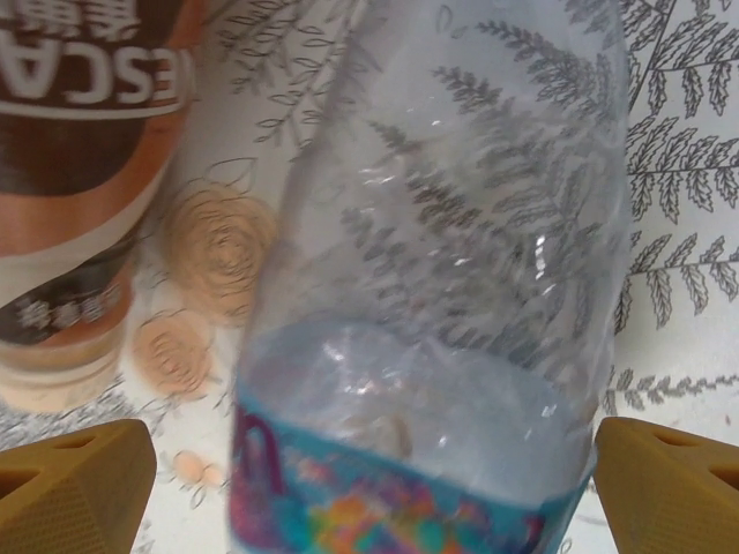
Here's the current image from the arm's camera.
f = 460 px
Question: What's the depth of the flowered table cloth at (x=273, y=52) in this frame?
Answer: Around 10.6 cm.

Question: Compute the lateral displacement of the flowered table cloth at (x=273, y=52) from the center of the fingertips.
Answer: 2.4 cm left.

